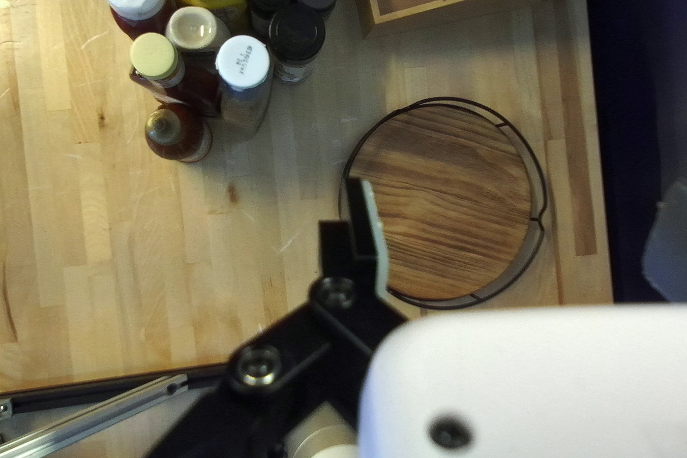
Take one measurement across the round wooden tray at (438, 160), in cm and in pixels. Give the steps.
Physical size: about 24.9 cm
Edge pixels: (416, 104), (490, 296)
Apparent size = sqrt((490 - 416)^2 + (296 - 104)^2) = 206 px
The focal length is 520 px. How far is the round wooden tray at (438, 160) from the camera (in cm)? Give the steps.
Depth = focal length * physical size / apparent size = 520 * 24.9 / 206 = 62.9 cm
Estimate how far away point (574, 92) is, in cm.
64.7
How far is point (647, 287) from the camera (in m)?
0.802
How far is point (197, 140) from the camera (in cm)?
51.4
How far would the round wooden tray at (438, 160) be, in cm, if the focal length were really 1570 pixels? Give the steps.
Depth = focal length * physical size / apparent size = 1570 * 24.9 / 206 = 189.8 cm
